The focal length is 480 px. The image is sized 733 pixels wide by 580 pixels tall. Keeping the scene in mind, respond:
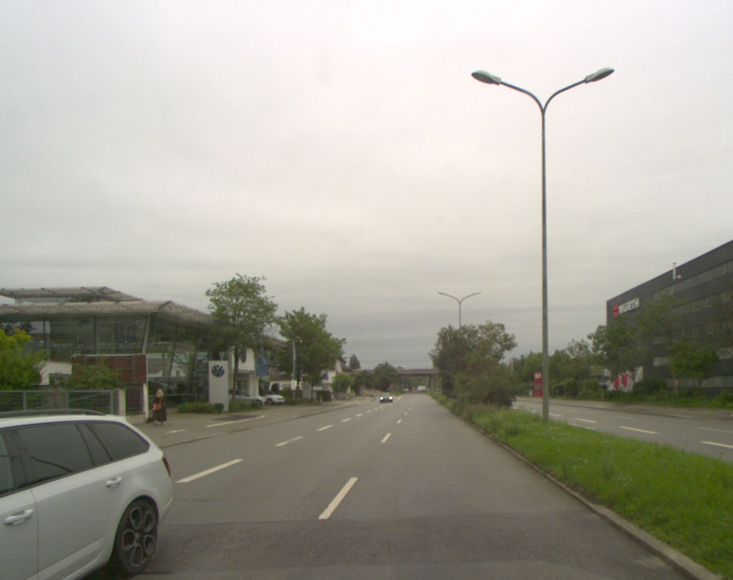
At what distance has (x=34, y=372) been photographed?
24185mm

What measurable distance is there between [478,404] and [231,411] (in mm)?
20253

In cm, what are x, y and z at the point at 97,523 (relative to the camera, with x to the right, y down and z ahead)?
(-209, 181, 368)

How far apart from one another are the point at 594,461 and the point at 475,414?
41.7 ft

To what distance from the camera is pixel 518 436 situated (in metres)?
11.4

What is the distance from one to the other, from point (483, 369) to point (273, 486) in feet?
66.0

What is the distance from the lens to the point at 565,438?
9975mm

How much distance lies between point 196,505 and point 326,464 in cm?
397

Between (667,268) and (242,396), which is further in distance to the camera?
(667,268)

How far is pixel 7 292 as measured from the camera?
47191 millimetres

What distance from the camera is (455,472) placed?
8.42m

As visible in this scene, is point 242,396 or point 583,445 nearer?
point 583,445

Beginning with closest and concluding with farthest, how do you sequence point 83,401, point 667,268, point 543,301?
point 543,301, point 83,401, point 667,268

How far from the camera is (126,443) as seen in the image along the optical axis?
4.68m

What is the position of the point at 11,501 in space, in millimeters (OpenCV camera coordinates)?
(-2278, 1371, 3138)

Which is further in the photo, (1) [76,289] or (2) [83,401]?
(1) [76,289]

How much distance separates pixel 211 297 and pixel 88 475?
1449 inches

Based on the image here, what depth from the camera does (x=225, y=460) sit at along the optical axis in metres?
12.4

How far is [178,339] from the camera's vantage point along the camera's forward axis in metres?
38.4

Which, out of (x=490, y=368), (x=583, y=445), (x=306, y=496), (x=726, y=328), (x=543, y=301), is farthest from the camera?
(x=726, y=328)

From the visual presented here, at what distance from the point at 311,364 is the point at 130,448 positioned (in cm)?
5287

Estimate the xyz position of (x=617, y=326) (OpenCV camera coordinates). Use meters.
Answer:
(25.46, 3.59, 47.16)

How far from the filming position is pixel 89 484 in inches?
151
